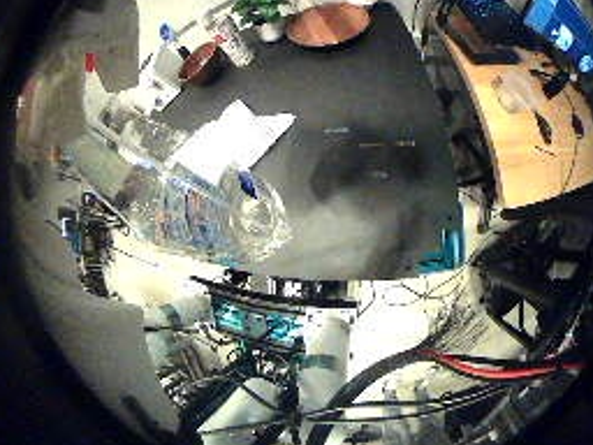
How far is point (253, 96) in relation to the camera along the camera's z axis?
1.320 feet

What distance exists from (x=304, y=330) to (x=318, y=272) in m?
0.22

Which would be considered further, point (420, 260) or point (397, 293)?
point (397, 293)

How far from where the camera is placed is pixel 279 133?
36.4 centimetres

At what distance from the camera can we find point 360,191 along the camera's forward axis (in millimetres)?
327

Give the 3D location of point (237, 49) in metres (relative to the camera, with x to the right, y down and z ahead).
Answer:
(-0.209, -0.491, 0.349)

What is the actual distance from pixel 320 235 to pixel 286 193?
11.6cm

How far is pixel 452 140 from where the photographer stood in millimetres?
782

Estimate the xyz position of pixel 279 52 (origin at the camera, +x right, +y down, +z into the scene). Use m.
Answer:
(-0.080, -0.510, 0.375)

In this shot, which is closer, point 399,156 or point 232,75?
point 399,156

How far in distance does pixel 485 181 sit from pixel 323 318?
45.80 inches

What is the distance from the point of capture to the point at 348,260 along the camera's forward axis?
1.126 ft

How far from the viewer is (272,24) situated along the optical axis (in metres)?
0.30

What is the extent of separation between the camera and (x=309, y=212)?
364 millimetres

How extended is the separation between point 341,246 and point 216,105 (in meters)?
0.54

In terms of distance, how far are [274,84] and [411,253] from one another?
1.752 feet

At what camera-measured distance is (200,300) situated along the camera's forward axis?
0.56 metres

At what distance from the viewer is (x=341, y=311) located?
0.43m

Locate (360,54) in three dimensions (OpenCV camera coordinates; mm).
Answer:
(155, -434, 297)

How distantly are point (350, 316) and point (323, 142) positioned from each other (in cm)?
43.1

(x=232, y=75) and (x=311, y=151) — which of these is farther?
(x=232, y=75)
